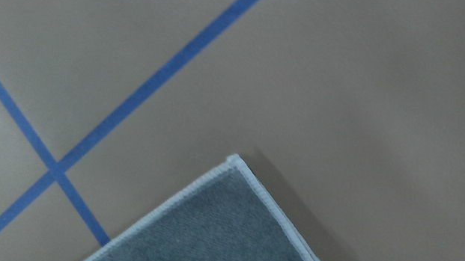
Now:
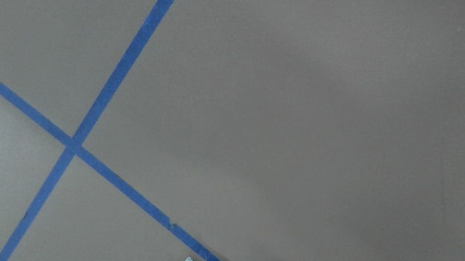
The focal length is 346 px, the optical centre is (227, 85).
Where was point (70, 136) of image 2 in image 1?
[56, 160]
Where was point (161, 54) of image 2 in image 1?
[171, 102]
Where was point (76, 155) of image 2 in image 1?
[56, 182]
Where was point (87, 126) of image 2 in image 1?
[76, 155]
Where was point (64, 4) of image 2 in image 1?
[88, 27]
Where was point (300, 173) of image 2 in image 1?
out of view
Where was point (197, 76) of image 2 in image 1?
[202, 134]
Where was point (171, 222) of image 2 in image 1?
out of view
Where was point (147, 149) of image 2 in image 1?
[131, 196]
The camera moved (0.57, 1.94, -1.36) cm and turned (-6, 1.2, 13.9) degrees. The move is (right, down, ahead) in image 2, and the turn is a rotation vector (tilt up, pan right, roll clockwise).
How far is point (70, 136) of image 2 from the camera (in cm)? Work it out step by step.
Same point in image 1: (56, 160)
Lens distortion: small
With the camera's turn undone = (56, 160) rotated by (6, -1.2, -13.9) degrees = (70, 163)
Shift in y = 163 − 136 = 27 px
Pixels from centre = 163 − 85 = 78 px
Depth = (focal length × move down − pixels from centre × move ahead) / shift = (346 × 1.94 − 78 × (-1.36)) / 27 = (671.24 − (-106.08)) / 27 = 777.32 / 27 = 28.8 cm
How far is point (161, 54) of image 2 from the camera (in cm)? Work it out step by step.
Same point in image 1: (171, 102)
Lens distortion: small
With the camera's turn undone = (171, 102) rotated by (6, -1.2, -13.9) degrees = (165, 80)
Shift in y = 80 − 54 = 26 px
Pixels from centre = 80 − 85 = -5 px
Depth = (focal length × move down − pixels from centre × move ahead) / shift = (346 × 1.94 − (-5) × (-1.36)) / 26 = (671.24 − 6.8) / 26 = 664.44 / 26 = 25.6 cm
